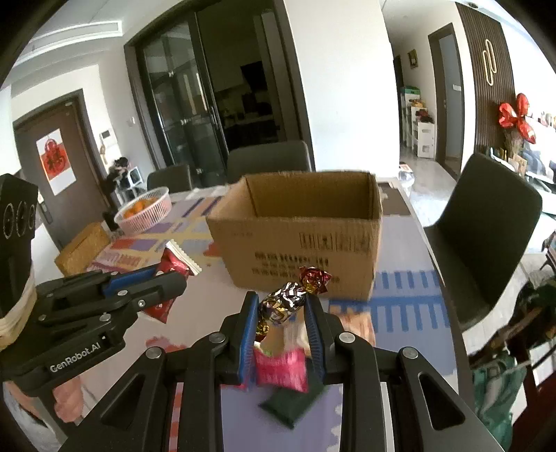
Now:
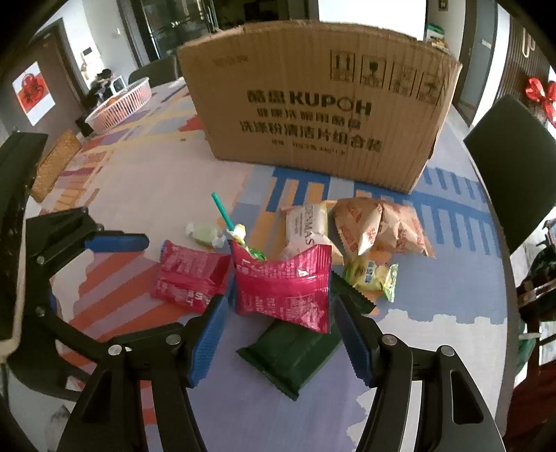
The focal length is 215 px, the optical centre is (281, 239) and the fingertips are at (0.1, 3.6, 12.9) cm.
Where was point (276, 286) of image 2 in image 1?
[277, 368]
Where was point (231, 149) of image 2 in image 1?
[246, 282]
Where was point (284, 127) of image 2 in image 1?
[279, 273]
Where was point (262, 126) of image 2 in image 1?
[265, 271]
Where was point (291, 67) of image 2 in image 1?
[279, 241]
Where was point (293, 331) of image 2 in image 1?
[288, 393]
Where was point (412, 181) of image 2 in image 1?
[367, 294]
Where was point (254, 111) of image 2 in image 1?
[259, 263]
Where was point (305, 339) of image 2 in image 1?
[295, 397]
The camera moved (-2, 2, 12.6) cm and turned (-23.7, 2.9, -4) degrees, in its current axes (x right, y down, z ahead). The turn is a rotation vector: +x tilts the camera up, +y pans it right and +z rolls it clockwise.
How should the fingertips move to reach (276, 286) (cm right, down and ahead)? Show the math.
Same point in image 1: (277, 368)
Lens distortion: too large to triangulate
Depth ≈ 11.7 cm
Right of the camera = (x - centre x) · depth / focal length = (276 - 281) · 11.7 / 215 = -0.3 cm
Down from the camera = (y - centre y) · depth / focal length = (286 - 239) · 11.7 / 215 = 2.6 cm
Offset = (right, down, depth) - fingertips = (-0.3, 2.6, 11.7) - (0.1, 3.6, 12.9) = (-0.4, -1.0, -1.2) cm
Between the fingers? maybe
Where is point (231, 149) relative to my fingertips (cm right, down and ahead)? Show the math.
Same point in image 1: (246, 282)
Lens distortion: too large to triangulate
Depth ≈ 22.0 cm
Right of the camera ≈ -5.5 cm
Down from the camera ≈ -10.0 cm
Offset = (right, down, depth) - fingertips = (-5.5, -10.0, 22.0) - (0.1, 3.6, 12.9) = (-5.6, -13.6, 9.1) cm
Between the fingers? no
